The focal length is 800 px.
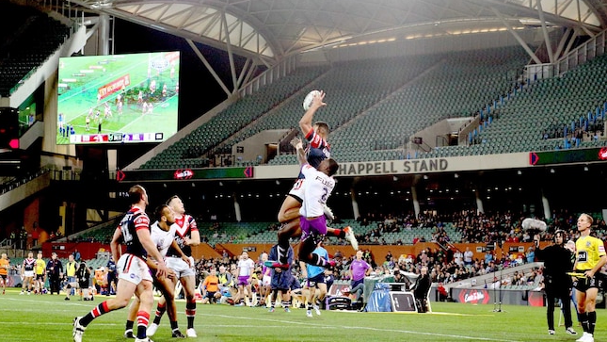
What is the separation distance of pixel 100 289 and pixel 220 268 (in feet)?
21.3

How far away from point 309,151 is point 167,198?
4944cm

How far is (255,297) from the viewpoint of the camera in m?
27.3

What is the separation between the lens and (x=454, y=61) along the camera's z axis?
58.8 meters

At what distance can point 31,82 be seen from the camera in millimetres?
59566

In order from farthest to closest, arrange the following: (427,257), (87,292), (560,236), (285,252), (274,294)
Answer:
(427,257), (87,292), (274,294), (560,236), (285,252)

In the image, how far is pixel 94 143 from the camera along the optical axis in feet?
170

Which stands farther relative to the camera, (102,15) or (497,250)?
(102,15)

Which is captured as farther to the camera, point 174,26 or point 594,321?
point 174,26

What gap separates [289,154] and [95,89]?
1339cm

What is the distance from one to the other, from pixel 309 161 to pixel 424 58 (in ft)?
164

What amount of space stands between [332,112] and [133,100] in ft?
47.3

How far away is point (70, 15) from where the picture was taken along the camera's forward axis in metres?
64.4

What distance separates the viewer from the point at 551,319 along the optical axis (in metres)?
15.0

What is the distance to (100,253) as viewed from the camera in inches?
1964

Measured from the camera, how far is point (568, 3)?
165 ft

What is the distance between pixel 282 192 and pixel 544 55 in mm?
20234

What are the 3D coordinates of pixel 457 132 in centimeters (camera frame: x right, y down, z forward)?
(964, -242, 5047)

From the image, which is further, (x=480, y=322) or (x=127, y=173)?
(x=127, y=173)

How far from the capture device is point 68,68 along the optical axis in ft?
173

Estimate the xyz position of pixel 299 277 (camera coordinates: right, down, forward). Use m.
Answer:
(-0.16, 4.54, 34.33)

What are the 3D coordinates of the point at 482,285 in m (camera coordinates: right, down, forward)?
(8.34, 5.31, 37.78)

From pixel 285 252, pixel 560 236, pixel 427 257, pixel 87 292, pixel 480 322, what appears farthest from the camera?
pixel 427 257
